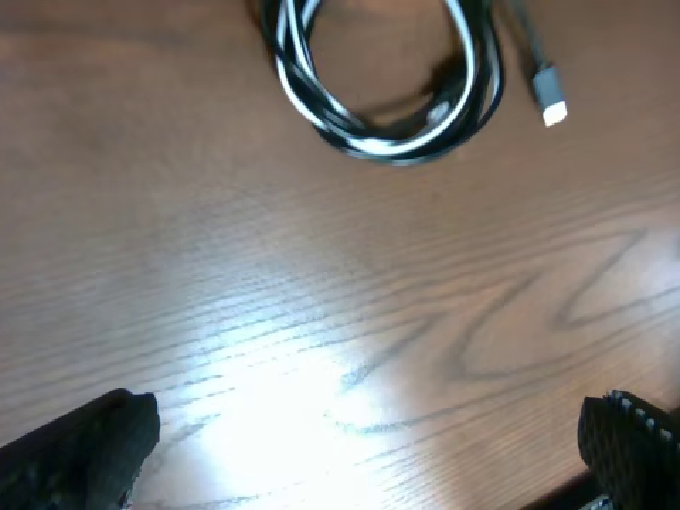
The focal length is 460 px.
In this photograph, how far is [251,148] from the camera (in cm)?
23.8

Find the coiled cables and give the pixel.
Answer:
[390,85]

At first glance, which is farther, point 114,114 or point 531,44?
point 531,44

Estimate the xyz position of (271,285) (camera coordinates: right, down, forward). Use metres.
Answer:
(-0.037, 0.017, 0.256)

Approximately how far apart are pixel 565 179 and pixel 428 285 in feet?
0.416

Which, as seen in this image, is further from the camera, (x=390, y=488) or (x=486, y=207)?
(x=390, y=488)

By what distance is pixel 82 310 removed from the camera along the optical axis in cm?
22.7

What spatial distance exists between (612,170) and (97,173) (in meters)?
0.331

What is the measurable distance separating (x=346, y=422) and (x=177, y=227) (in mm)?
157

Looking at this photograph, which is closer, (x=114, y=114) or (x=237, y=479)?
(x=114, y=114)

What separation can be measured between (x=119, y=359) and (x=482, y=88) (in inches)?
9.41

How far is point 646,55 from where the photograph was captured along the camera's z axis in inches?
12.36

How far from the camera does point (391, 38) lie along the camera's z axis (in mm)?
250

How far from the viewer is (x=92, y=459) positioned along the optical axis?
0.082 m

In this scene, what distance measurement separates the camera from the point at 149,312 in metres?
0.238

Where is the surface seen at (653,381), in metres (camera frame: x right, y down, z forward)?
(0.283, 0.115, 0.393)

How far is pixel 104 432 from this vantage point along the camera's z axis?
85 millimetres

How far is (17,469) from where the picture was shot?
67 millimetres
